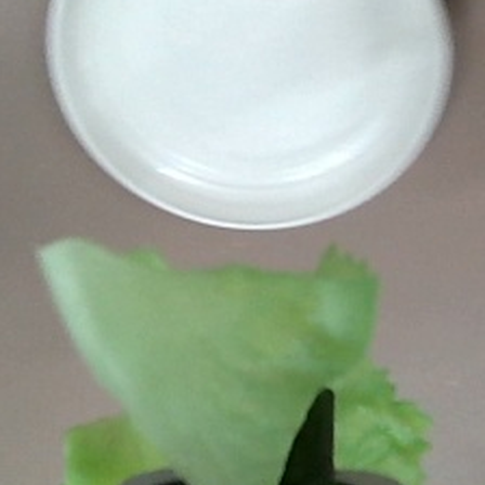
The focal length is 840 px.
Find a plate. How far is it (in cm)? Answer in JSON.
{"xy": [250, 29], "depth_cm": 43.6}
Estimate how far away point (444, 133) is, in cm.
47.7
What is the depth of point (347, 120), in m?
0.460
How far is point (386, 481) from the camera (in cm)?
12.5
